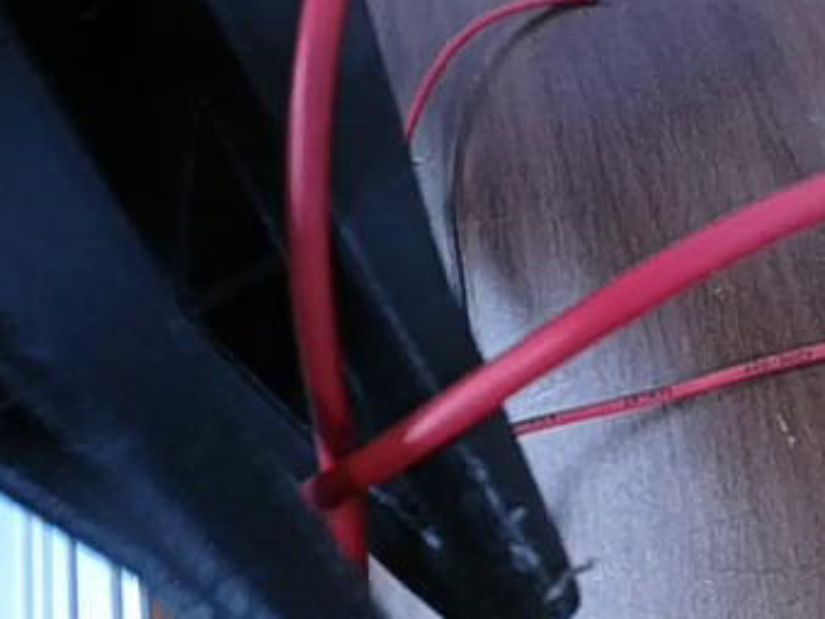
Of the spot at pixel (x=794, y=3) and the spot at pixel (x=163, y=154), the spot at pixel (x=794, y=3) is lower.
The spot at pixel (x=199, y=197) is 132 millimetres above the tabletop.
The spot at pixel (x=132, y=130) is 140 millimetres above the tabletop.
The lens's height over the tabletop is 187 millimetres.
